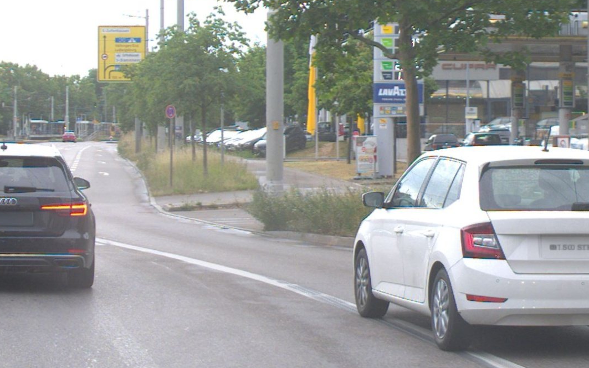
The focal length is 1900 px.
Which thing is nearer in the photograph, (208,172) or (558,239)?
(558,239)

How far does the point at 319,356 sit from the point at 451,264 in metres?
1.13

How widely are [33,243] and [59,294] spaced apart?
0.51m

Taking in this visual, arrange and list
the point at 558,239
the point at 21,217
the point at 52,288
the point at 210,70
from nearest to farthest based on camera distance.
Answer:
the point at 558,239 < the point at 21,217 < the point at 52,288 < the point at 210,70

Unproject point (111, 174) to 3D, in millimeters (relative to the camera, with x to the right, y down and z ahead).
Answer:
(-1665, -87, 17287)

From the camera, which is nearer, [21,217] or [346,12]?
[21,217]

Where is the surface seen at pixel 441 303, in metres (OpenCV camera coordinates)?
(1.07, 0.86, 13.76)

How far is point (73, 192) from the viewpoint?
17339 mm

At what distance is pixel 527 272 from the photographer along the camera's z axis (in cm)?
1247

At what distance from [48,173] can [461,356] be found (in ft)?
17.4

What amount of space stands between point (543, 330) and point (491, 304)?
38 centimetres

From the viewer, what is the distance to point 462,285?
521 inches

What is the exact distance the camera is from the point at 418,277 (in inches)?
571

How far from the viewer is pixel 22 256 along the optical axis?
1715cm

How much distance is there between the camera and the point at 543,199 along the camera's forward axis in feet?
41.2

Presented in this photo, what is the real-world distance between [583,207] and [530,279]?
0.59 metres

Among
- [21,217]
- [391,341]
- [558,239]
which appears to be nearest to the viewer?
[558,239]

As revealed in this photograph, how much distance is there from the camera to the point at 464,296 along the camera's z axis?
12908mm

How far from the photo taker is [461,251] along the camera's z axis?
1332 cm

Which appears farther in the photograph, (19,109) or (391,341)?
(19,109)

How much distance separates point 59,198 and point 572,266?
243 inches

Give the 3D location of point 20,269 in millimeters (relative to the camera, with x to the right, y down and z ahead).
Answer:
(-2463, 761, 17067)

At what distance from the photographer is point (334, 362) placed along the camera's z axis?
12892 millimetres
